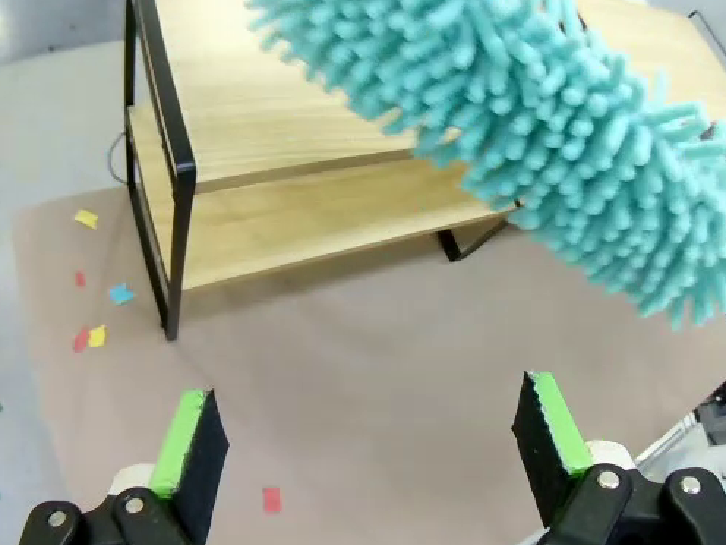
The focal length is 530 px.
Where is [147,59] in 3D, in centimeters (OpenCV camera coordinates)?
(-13.4, -13.1, 29.2)

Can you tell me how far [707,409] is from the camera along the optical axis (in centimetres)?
191.0

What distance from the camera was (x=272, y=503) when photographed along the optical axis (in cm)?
55.1

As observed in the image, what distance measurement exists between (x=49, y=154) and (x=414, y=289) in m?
1.109

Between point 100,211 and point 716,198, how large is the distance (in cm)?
62.7

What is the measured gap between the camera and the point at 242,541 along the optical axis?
523mm

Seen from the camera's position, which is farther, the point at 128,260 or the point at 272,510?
the point at 128,260

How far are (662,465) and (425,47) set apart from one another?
1059 mm

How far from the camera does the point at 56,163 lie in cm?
123.8

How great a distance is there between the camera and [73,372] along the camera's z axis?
0.523m

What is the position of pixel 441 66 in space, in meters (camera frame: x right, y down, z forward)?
(0.032, -0.084, 0.205)

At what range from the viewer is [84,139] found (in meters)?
1.297

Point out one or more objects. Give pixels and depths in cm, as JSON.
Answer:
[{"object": "shelves", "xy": [267, 94], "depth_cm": 32.3}, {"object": "duster", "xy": [529, 122], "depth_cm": 20.5}]

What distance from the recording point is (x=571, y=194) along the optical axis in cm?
21.5

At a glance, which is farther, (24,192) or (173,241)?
(24,192)

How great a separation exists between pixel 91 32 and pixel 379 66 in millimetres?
1765

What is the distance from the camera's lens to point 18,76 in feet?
4.184

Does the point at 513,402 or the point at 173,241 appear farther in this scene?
the point at 513,402
